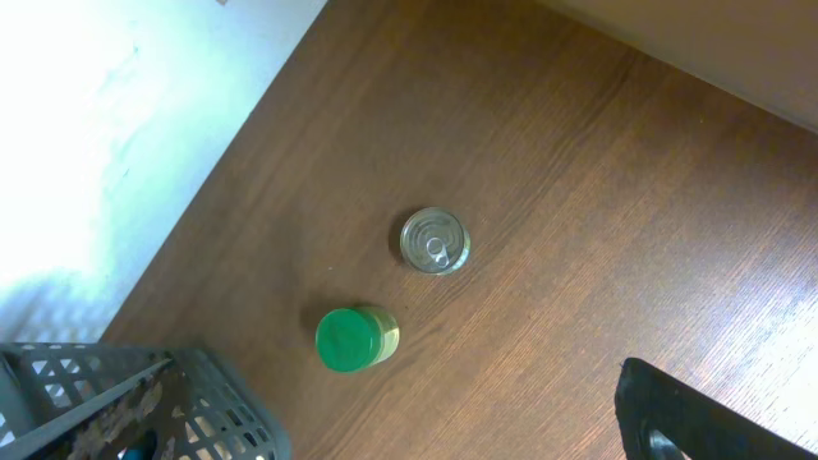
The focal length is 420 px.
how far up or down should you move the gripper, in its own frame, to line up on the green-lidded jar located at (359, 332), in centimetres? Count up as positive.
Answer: -20.1
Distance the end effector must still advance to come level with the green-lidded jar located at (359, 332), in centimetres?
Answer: 26.8
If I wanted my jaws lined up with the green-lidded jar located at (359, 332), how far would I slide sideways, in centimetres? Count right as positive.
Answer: -4.8
